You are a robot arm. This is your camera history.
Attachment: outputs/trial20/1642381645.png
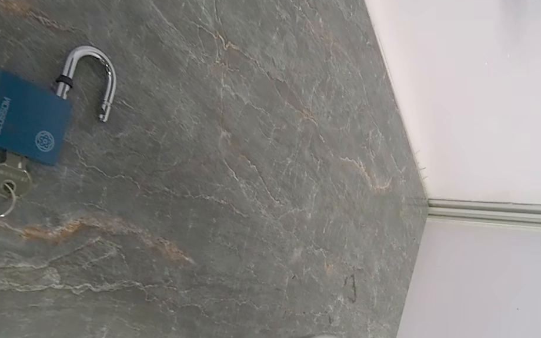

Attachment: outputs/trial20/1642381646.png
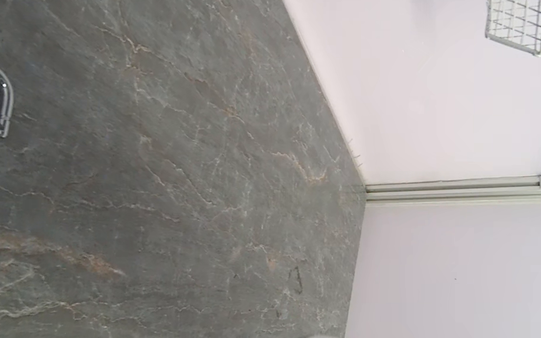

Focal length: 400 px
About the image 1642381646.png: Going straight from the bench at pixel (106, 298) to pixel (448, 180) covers seventy-four centimetres.
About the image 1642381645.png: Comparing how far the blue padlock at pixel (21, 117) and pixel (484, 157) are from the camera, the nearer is the blue padlock at pixel (21, 117).
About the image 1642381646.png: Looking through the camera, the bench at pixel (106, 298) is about thirty centimetres away.
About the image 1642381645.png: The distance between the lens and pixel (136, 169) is twenty-eight centimetres.
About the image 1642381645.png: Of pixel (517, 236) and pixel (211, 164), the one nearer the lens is pixel (211, 164).
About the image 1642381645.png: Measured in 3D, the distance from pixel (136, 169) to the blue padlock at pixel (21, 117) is eight centimetres.
